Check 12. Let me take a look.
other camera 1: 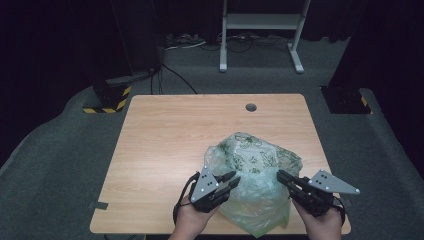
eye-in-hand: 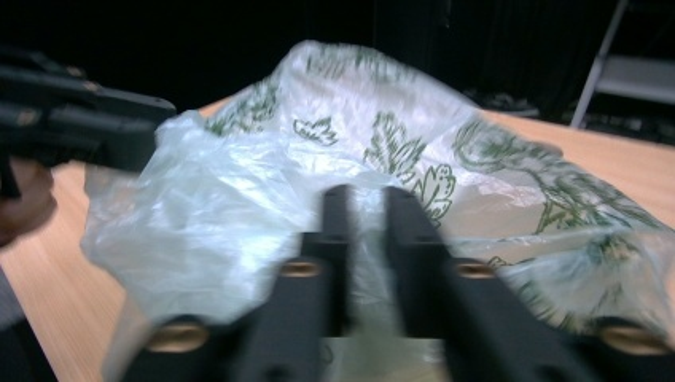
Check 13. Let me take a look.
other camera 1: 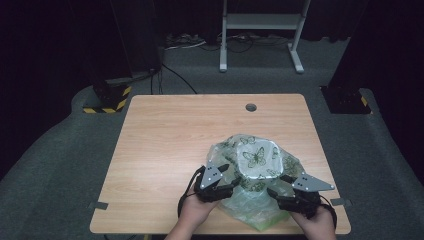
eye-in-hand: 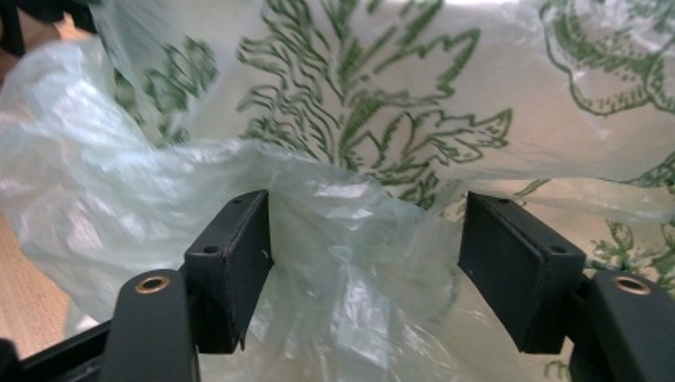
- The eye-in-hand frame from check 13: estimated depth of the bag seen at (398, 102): 3.2in.
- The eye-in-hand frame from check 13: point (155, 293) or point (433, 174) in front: Point (155, 293).
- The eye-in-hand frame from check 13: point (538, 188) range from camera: 3.7in.
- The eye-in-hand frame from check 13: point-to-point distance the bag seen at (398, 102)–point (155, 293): 2.5in.
